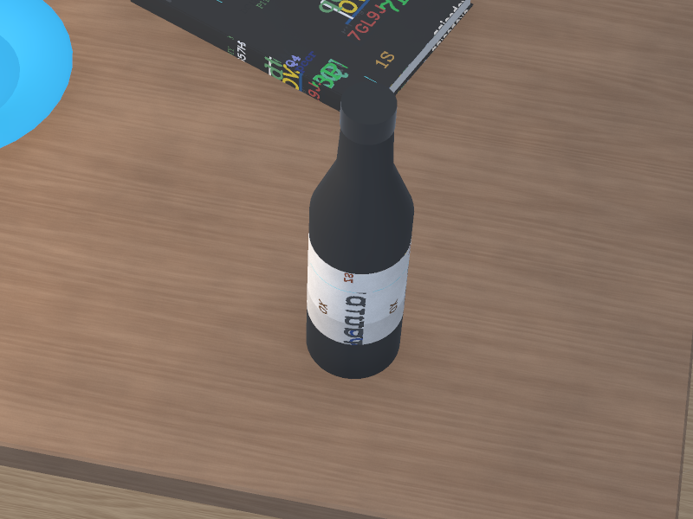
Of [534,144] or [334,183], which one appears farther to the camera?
[534,144]

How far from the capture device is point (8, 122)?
1188 mm

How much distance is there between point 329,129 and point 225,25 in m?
0.110

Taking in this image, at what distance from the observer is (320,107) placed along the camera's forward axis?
1.220m

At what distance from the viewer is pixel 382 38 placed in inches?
48.62

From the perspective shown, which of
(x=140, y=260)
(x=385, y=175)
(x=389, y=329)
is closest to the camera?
(x=385, y=175)

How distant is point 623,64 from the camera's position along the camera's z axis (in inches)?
49.31

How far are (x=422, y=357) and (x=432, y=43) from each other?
263 mm

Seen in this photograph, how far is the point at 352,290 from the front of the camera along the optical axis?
1012 millimetres

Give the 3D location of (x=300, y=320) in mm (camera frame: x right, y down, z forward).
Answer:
(-30, 39, 1116)

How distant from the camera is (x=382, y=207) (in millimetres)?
966

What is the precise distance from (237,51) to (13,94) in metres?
0.160

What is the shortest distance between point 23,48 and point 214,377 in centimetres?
30.3

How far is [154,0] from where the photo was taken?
125.3 centimetres

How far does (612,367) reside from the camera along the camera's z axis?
1.103m

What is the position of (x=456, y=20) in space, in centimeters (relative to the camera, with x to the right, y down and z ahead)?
(8.0, -17.5, 127.1)

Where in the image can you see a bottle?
[359, 242]

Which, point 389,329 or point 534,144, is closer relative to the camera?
point 389,329
